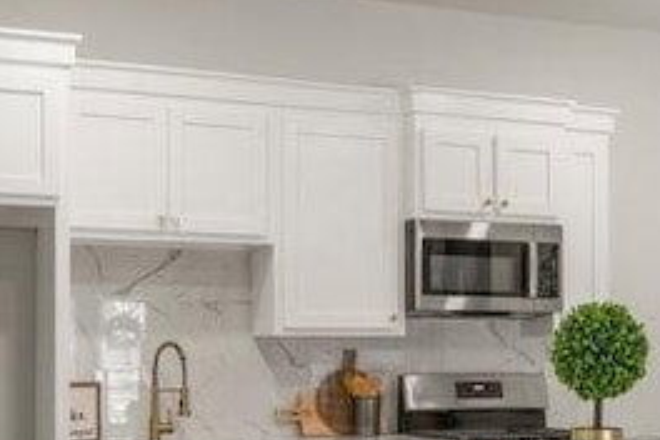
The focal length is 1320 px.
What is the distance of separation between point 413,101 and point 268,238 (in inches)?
34.0

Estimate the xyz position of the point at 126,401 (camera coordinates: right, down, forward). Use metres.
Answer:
(-0.84, 0.75, 5.46)

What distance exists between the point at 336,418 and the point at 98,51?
6.05ft

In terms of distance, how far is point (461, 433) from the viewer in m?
5.52

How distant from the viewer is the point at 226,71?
5791mm

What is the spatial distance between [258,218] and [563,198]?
146 cm

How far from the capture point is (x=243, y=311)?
18.7ft

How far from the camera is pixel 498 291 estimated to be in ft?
18.9

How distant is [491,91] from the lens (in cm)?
629

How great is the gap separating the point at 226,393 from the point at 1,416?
92 cm

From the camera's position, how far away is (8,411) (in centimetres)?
536

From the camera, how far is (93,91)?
5160 mm

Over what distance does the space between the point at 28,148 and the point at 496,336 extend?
2.40m

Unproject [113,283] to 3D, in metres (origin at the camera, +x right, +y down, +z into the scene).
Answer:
(-0.89, 0.27, 5.50)

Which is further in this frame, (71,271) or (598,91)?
(598,91)

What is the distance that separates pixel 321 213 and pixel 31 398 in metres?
1.40

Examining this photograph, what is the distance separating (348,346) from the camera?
19.2ft

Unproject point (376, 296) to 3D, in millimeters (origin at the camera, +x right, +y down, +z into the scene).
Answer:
(196, 323, 5597)

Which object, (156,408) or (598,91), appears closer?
(156,408)

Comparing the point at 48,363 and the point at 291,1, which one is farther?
the point at 291,1

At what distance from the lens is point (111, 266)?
550 centimetres
